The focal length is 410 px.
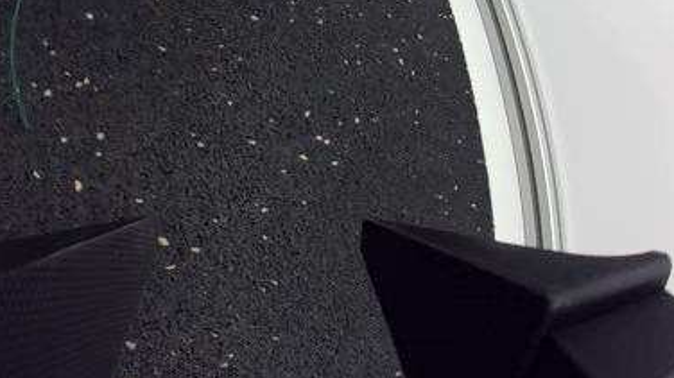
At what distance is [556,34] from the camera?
0.428 metres

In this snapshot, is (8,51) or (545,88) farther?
(545,88)

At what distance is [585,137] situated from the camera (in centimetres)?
41.3

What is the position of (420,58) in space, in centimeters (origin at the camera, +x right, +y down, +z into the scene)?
(8.1, -11.9, 36.4)

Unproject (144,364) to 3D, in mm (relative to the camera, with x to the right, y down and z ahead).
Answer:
(-106, 108, 204)

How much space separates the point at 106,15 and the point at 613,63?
49.2 centimetres

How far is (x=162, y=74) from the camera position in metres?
0.232

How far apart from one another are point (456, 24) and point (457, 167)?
0.591 feet

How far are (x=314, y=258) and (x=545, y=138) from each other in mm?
324

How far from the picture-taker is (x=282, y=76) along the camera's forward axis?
0.918ft

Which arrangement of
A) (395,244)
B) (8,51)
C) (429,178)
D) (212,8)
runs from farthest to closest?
(429,178) > (212,8) > (8,51) > (395,244)

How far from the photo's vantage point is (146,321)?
0.209 metres

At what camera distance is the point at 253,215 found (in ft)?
0.833

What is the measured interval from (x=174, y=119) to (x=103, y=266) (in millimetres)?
176

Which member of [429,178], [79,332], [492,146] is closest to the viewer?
[79,332]

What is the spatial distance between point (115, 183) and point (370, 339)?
20.6 cm

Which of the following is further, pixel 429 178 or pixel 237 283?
pixel 429 178

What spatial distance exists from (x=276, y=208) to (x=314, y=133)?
6.2cm

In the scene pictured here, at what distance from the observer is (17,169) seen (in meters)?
0.177

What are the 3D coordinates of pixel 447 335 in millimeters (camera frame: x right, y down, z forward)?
(22, 29, 74)

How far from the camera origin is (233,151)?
0.252 metres

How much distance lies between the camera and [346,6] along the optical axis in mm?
325

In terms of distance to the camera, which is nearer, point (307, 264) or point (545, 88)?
point (307, 264)
